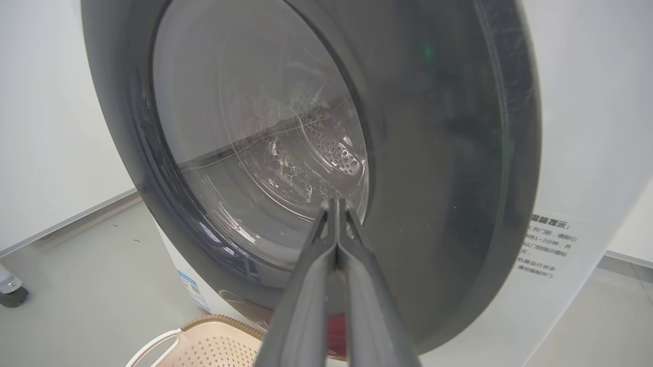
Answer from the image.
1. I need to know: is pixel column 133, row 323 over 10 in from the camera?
yes
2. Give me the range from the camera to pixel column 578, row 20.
9.6 cm
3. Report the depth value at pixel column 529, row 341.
16.6 cm
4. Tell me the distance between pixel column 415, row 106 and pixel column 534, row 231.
10.1 cm
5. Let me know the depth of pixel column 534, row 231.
13.8 cm
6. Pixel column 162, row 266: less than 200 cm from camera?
yes
